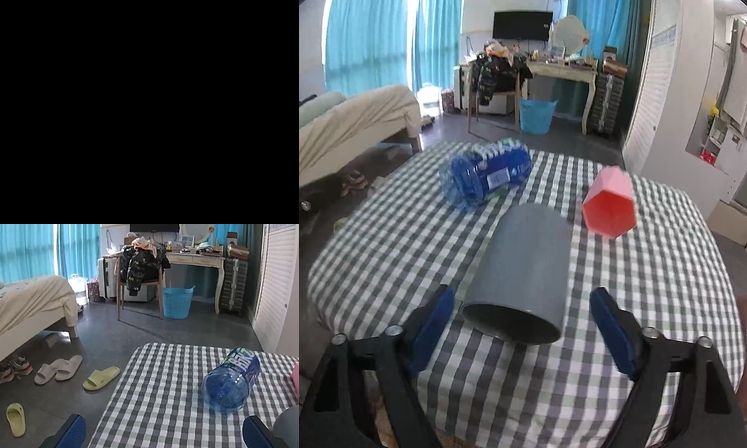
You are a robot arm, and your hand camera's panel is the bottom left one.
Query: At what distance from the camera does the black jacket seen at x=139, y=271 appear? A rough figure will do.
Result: About 153 cm.
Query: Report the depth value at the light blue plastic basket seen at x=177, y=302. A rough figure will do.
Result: About 192 cm.
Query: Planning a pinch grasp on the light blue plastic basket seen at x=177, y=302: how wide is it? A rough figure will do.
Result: About 30 cm.
